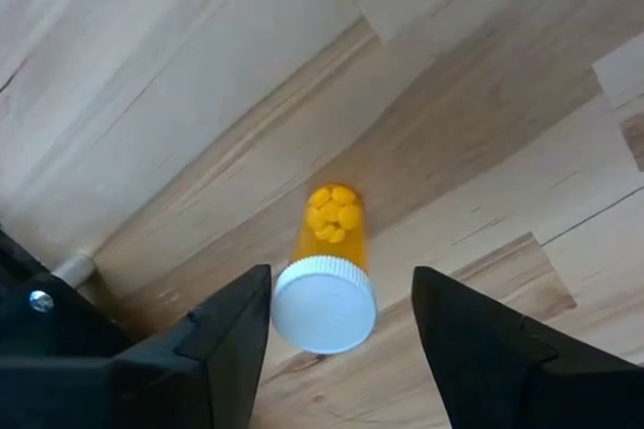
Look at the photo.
If this photo were flipped upside down, would the orange medicine bottle near x=333, y=238 appear below the white cap near x=323, y=306?
Answer: yes
If you slide a sheet of paper down over the printed photo from its top edge, which of the white cap near x=323, y=306 or the orange medicine bottle near x=333, y=238 gets hidden first?
Answer: the orange medicine bottle
